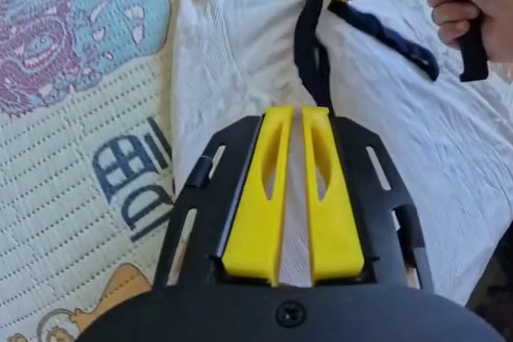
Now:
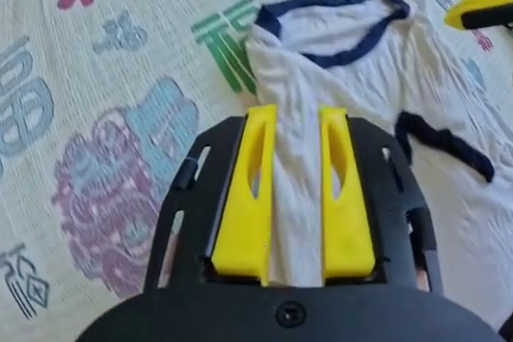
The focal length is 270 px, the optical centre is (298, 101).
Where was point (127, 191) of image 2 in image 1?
[47, 15]
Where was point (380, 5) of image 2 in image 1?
out of view
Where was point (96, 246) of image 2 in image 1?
[1, 58]
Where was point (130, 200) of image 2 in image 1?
[46, 22]
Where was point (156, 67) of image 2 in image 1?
out of view
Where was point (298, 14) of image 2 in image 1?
out of view
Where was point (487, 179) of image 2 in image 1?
[431, 76]
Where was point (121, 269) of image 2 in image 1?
[11, 79]
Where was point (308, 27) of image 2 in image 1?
out of view
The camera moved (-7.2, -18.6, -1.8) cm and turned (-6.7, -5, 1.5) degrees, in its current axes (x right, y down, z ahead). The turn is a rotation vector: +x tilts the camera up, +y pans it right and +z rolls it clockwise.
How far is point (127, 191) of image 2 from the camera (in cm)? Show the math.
Same point in image 1: (47, 15)
Lens distortion: too large to triangulate
Estimated depth ~ 21.8 cm
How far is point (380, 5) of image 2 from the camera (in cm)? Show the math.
Same point in image 1: out of view, so can't triangulate
Estimated depth ~ 38.9 cm
